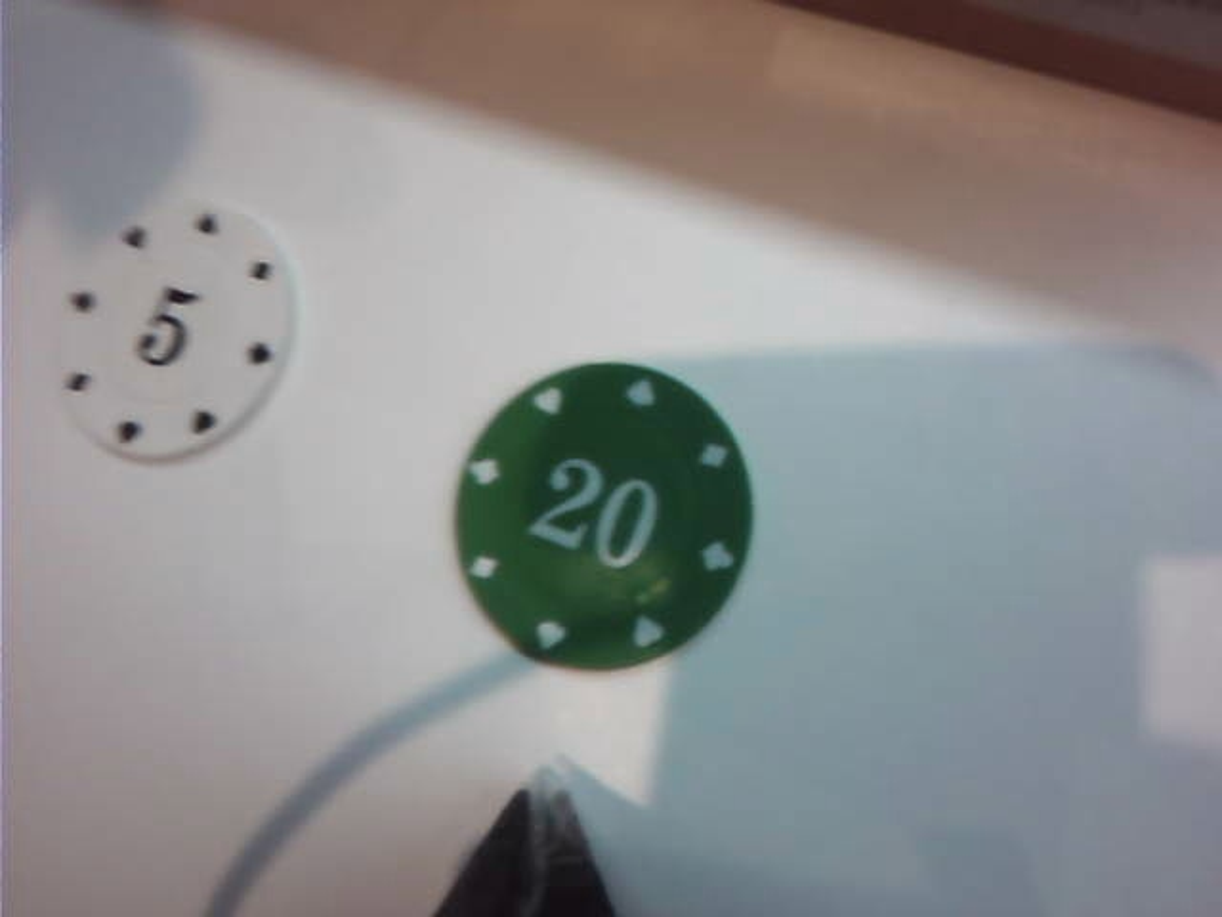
Q: What's the green chip seen at (604, 495)'s width? In centimetres, please. Number only.
A: 3.8
